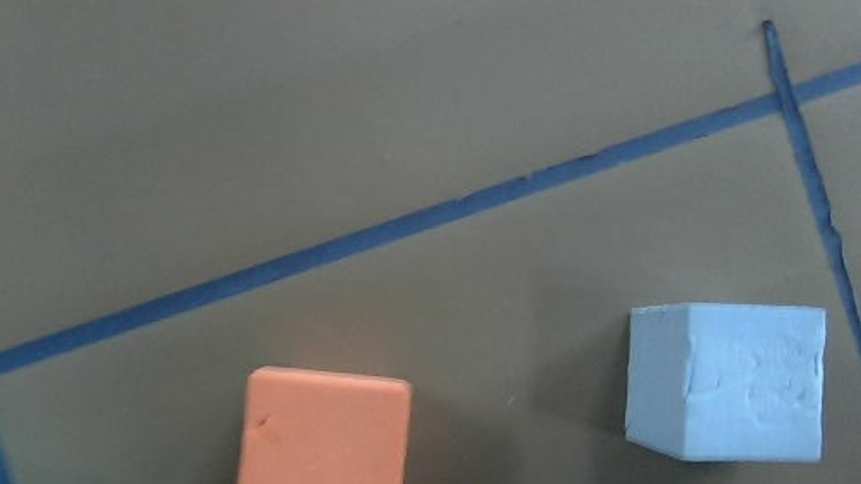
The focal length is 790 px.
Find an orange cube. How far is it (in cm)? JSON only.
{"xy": [327, 433], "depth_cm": 26.4}
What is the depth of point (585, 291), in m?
0.305
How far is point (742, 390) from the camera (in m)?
0.270
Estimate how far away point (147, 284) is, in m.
0.296
